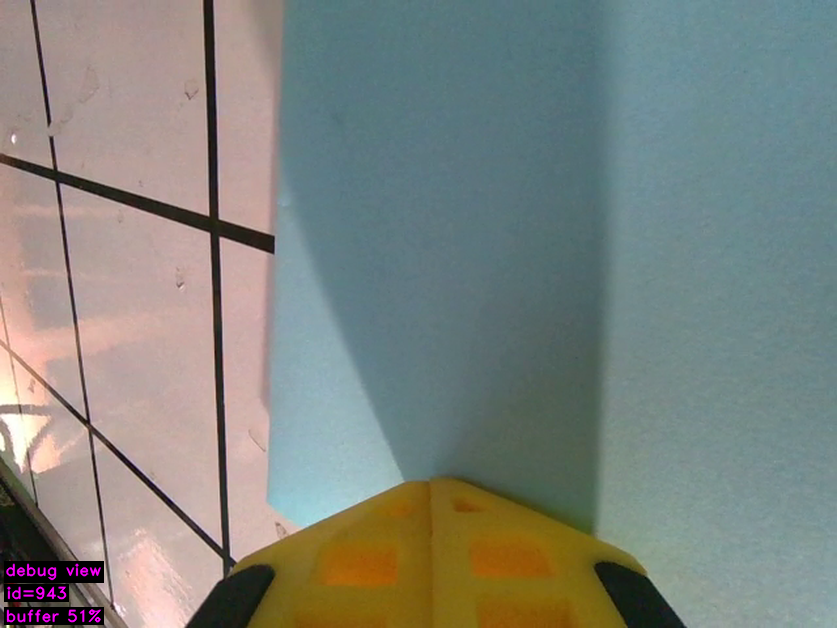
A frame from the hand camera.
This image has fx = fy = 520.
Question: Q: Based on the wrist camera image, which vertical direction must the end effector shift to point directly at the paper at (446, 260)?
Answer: up

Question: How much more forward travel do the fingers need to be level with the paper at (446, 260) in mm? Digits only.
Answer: 10

